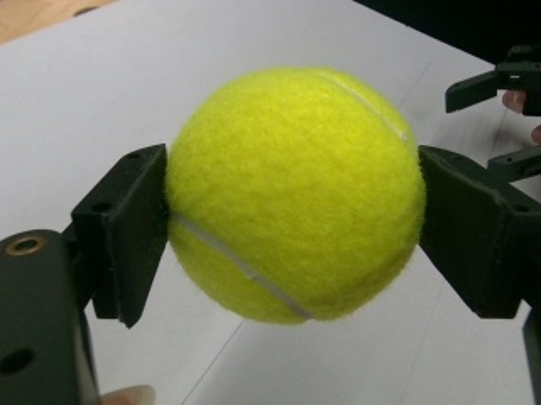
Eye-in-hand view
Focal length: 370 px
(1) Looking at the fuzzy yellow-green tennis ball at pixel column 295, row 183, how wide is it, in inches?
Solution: 2.5 inches
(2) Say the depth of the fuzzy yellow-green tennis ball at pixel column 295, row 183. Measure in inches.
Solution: 3.1 inches
